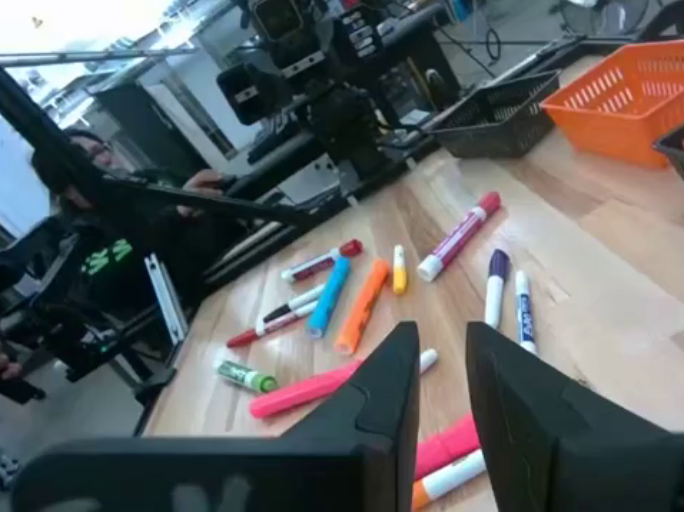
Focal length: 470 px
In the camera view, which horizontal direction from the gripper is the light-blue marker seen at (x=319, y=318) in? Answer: Left.
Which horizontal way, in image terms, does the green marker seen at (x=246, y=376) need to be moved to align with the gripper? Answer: Right.
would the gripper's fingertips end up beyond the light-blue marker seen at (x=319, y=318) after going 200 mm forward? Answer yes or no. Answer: No.
